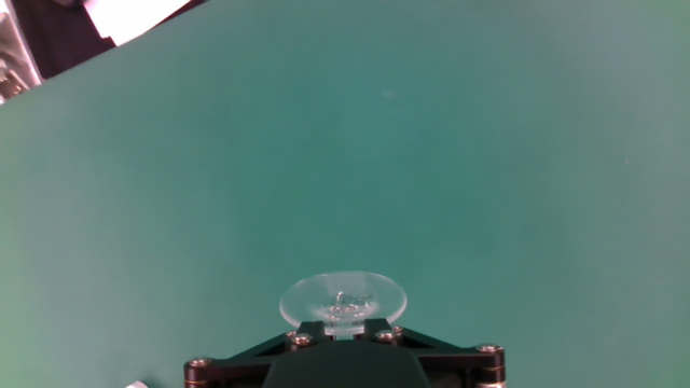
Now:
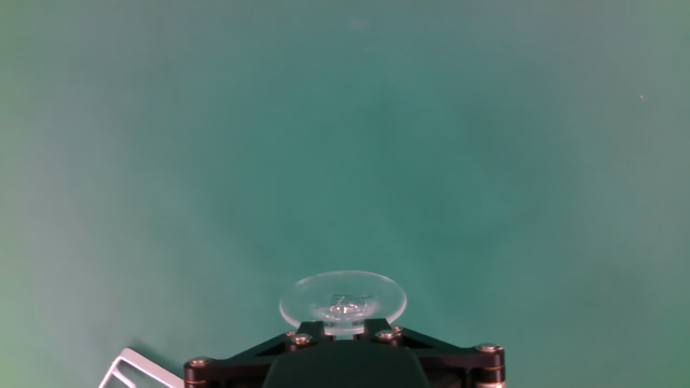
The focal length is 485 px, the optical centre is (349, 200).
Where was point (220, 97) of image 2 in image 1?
[270, 144]
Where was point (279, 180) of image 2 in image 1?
[313, 219]
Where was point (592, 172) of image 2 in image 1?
[593, 227]
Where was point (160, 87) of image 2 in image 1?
[220, 134]
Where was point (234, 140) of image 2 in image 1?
[277, 181]
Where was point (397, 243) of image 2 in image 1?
[417, 284]
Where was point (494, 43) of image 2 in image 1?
[502, 114]
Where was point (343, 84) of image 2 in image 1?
[375, 139]
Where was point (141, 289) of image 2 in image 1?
[169, 318]
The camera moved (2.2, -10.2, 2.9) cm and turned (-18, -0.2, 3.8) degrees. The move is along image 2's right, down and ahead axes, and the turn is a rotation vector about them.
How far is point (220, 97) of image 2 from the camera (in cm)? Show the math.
In image 1: (270, 144)
Lens distortion: small
Without the rotation = (270, 144) rotated by (18, 0.2, -3.8) degrees = (255, -16)
Parallax in y = -16 - 97 = -113 px
Pixels from centre = -16 - 200 = -216 px
Depth = (focal length * move down - pixels from centre * move ahead) / parallax = (485 * (-10.2) - (-216) * 2.9) / (-113) = (-4947 - (-626.4)) / (-113) = -4320.6 / (-113) = 38.2 cm
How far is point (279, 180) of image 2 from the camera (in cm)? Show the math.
In image 1: (313, 219)
Lens distortion: small
Without the rotation = (313, 219) rotated by (18, 0.2, -3.8) degrees = (310, 66)
Parallax in y = 66 - 180 = -114 px
Pixels from centre = 66 - 200 = -134 px
Depth = (focal length * move down - pixels from centre * move ahead) / parallax = (485 * (-10.2) - (-134) * 2.9) / (-114) = (-4947 - (-388.6)) / (-114) = -4558.4 / (-114) = 40.0 cm
